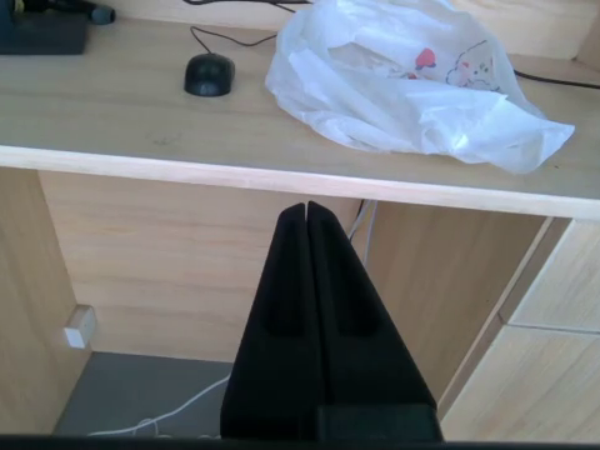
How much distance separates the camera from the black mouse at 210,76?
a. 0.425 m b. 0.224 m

a. 0.425 m

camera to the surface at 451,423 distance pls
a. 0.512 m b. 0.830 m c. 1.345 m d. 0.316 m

a. 0.512 m

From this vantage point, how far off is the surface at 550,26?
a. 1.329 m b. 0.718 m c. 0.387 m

b. 0.718 m

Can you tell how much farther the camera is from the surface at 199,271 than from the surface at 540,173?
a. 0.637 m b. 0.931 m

a. 0.637 m

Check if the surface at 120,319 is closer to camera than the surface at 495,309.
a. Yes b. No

b. No

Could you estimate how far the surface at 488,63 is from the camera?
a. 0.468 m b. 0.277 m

a. 0.468 m

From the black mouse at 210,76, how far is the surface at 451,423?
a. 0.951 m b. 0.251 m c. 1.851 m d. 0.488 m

d. 0.488 m

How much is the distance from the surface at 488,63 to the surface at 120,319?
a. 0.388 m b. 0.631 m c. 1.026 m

c. 1.026 m

